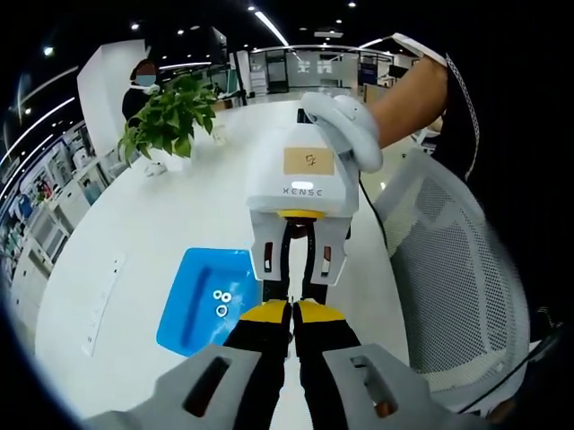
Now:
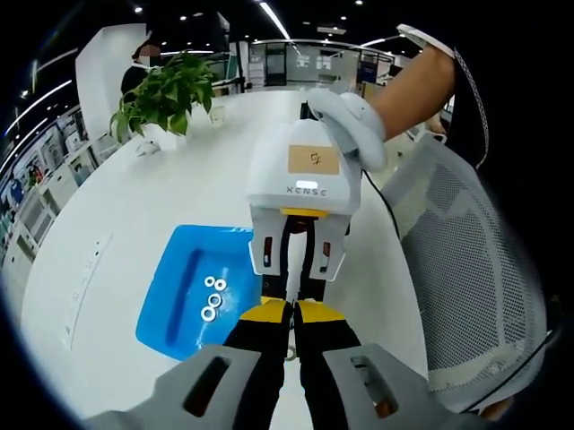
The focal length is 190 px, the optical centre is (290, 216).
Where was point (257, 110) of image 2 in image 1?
[259, 125]
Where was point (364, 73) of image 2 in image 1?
[365, 75]
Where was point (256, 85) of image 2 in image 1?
[258, 94]
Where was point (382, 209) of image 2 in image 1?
[374, 222]
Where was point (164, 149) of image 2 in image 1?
[171, 169]
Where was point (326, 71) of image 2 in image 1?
[328, 75]
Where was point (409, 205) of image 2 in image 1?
[398, 219]
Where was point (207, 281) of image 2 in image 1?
[215, 294]
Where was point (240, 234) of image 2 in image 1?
[243, 255]
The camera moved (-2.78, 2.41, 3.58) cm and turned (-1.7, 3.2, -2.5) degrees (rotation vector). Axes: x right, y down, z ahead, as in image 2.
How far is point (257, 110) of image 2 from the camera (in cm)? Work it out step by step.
Match in image 1: (259, 125)
Lens distortion: too large to triangulate
Estimated depth ≈ 84.8 cm
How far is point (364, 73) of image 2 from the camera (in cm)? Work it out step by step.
Match in image 1: (365, 75)
Lens distortion: too large to triangulate
Estimated depth ≈ 423.4 cm
